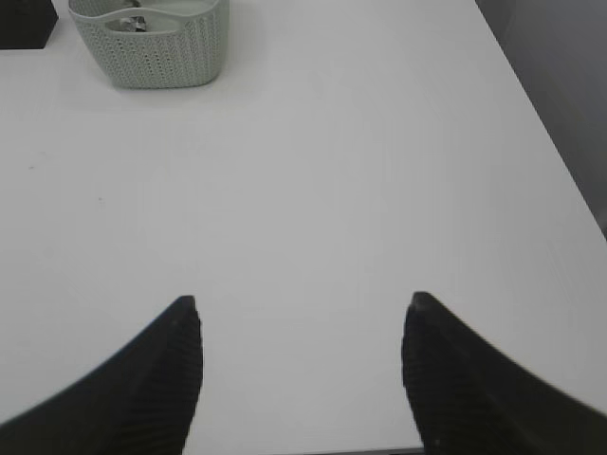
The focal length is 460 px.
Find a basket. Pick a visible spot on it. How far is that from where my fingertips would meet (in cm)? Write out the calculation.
Where the fingertips would meet: at (301, 307), depth ≈ 12.1 cm
Basket: at (156, 43), depth ≈ 45.6 cm
Forward = object depth - fingertip depth = 45.6 - 12.1 = 33.5 cm
Right of the fingertips ≈ -14.4 cm
Down from the fingertips ≈ -18.7 cm
Straight-line distance = sqrt(forward^2 + right^2 + down^2) = sqrt(33.5^2 + (-14.4)^2 + (-18.7)^2) = 41.0 cm
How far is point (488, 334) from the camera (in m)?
0.351
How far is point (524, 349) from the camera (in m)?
0.345
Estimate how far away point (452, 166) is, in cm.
45.4
